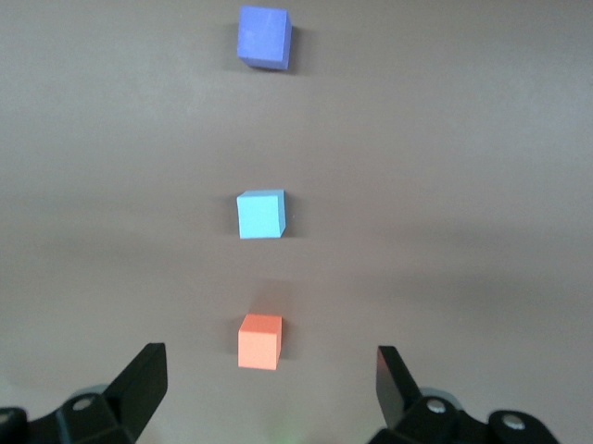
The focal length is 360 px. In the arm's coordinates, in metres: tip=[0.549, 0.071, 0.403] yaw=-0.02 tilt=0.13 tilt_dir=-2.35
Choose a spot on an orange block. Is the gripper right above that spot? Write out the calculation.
Orange block: at (260, 332)
Where the gripper would land: (311, 208)
Gap right in the picture ≈ -0.077 m
Gap up in the picture ≈ -0.189 m
Picture right, in the arm's axes = (cos(yaw), sin(yaw)) = (cos(-0.02), sin(-0.02)) = (1.000, -0.020)
Picture up, in the arm's axes = (-sin(yaw), cos(yaw)) = (0.020, 1.000)
Move = gap right × picture right + gap up × picture up = -0.077 × (1.000, -0.020) + (-0.189) × (0.020, 1.000) = (-0.081, -0.187) m
Target = tip + move = (0.549, 0.071) + (-0.081, -0.187) = (0.468, -0.116) m
Length of the move = √((-0.081)² + (-0.187)²) = 0.204 m
Lined up (within 0.02 m)? 0.204 ≥ 0.02, so no
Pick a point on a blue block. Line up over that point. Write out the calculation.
Blue block: at (264, 27)
Where the gripper would land: (311, 208)
Gap right in the picture ≈ -0.056 m
Gap up in the picture ≈ 0.242 m
Picture right, in the arm's axes = (cos(yaw), sin(yaw)) = (cos(-0.02), sin(-0.02)) = (1.000, -0.020)
Picture up, in the arm's axes = (-sin(yaw), cos(yaw)) = (0.020, 1.000)
Move = gap right × picture right + gap up × picture up = -0.056 × (1.000, -0.020) + 0.242 × (0.020, 1.000) = (-0.051, 0.243) m
Target = tip + move = (0.549, 0.071) + (-0.051, 0.243) = (0.498, 0.314) m
Length of the move = √((-0.051)² + 0.243²) = 0.248 m
Already lined up (within 0.02 m)? 0.248 ≥ 0.02, so no
